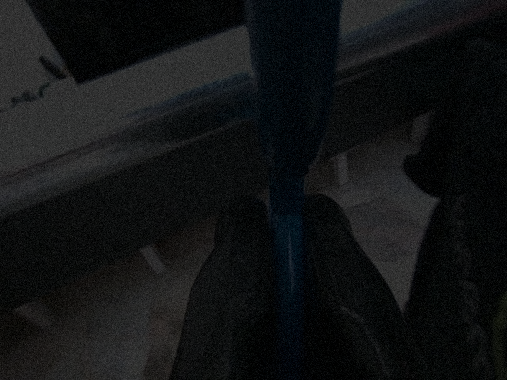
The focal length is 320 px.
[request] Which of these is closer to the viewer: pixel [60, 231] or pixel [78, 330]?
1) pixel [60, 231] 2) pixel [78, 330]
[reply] 1
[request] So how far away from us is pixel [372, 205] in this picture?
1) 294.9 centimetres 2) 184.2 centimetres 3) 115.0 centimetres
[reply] 3
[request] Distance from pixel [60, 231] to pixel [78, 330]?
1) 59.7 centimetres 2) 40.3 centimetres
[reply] 2
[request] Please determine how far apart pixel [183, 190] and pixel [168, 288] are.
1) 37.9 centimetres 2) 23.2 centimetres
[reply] 1
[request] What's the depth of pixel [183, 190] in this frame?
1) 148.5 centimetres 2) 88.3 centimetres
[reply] 2
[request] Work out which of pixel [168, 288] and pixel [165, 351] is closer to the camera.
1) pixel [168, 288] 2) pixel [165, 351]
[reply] 2
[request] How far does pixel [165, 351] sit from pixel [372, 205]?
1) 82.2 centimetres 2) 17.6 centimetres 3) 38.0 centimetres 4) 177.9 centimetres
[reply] 1
